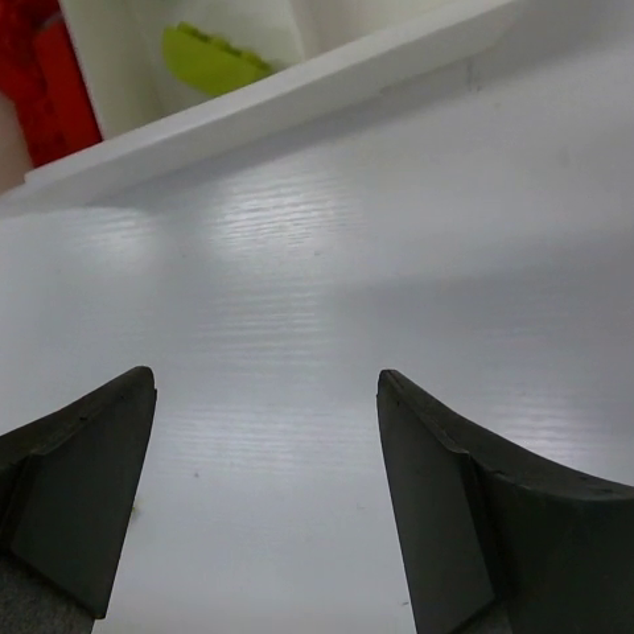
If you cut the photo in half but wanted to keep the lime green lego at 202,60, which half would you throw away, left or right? right
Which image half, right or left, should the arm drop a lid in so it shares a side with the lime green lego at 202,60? left
